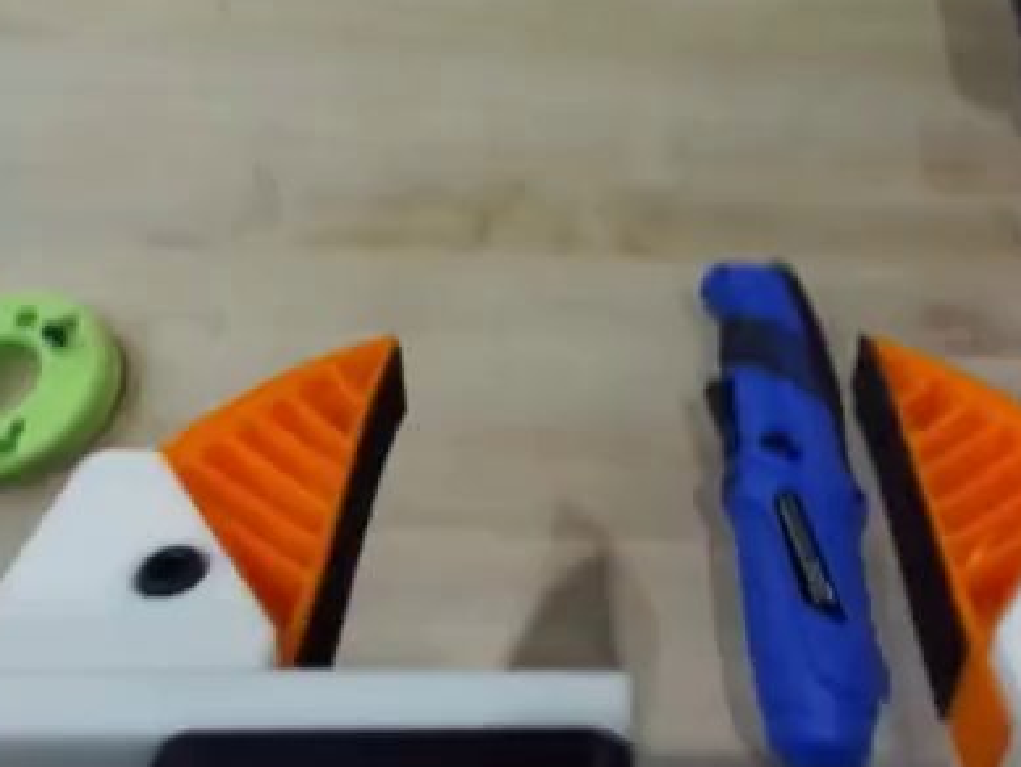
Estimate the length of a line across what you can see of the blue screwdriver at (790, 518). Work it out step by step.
Real size ~ 5.2 cm
Edges: (733, 528), (865, 506)
Apparent size = sqrt((865 - 733)**2 + (528 - 506)**2) = 134 px
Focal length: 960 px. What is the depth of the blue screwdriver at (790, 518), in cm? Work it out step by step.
Depth = focal length * real size / apparent size = 960 * 5.2 / 134 = 37.3 cm
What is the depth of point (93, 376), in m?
0.41
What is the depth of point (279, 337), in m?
0.44
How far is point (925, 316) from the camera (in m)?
0.45
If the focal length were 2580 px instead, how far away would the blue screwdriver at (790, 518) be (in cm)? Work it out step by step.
Depth = focal length * real size / apparent size = 2580 * 5.2 / 134 = 100.1 cm
